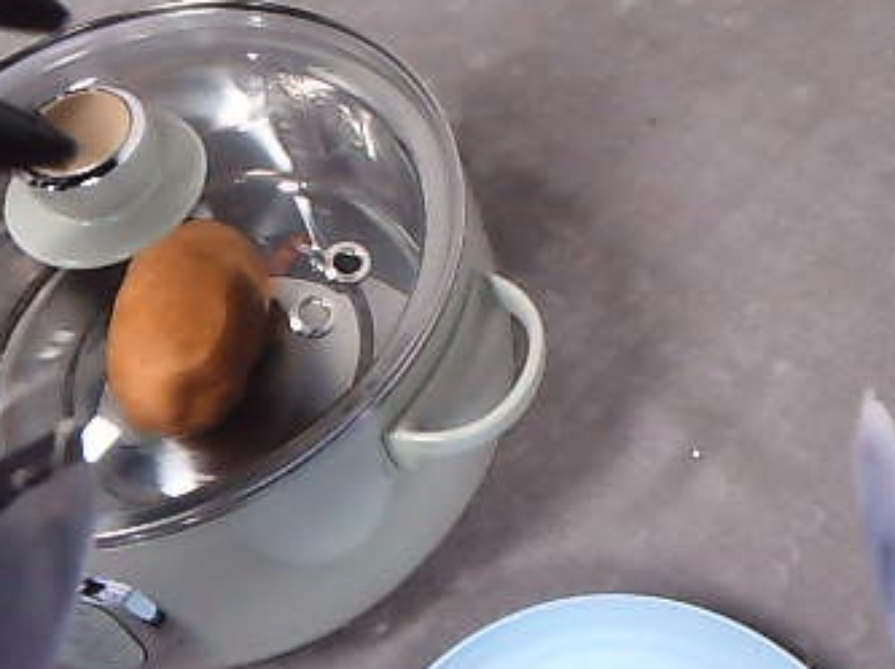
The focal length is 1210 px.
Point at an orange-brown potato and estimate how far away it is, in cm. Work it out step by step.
Pixel: (189, 326)
Edge pixels: (111, 327), (267, 327)
Size in pixels = 267 − 111 = 156 px
Physical size ≈ 5.9 cm
Distance from the camera = focal length × physical size / size in pixels = 1210 × 5.9 / 156 = 45.8 cm
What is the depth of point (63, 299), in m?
0.535
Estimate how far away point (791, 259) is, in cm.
55.9
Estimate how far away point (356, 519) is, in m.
0.419
